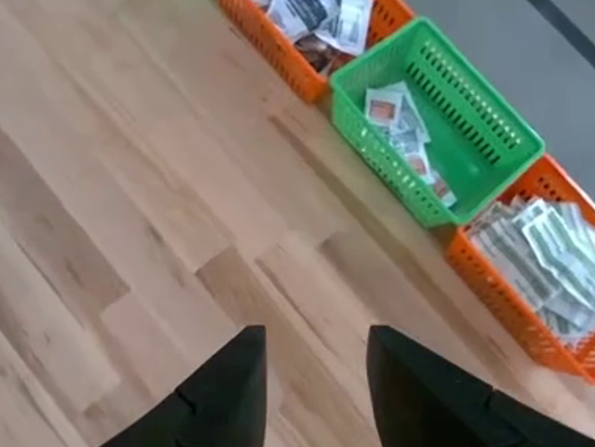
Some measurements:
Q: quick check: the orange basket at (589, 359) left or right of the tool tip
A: Right.
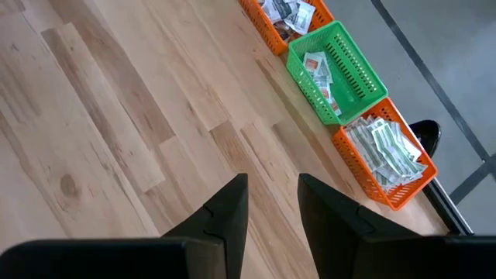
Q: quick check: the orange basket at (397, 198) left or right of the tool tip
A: Right.
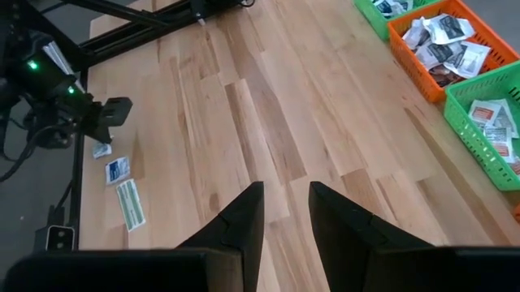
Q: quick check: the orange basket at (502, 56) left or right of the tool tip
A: Right.
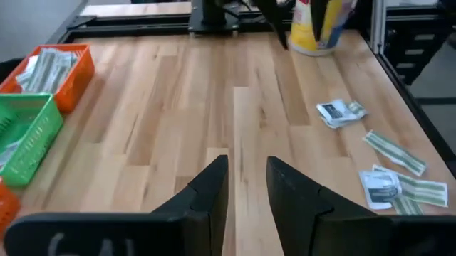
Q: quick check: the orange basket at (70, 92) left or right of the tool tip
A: Left.
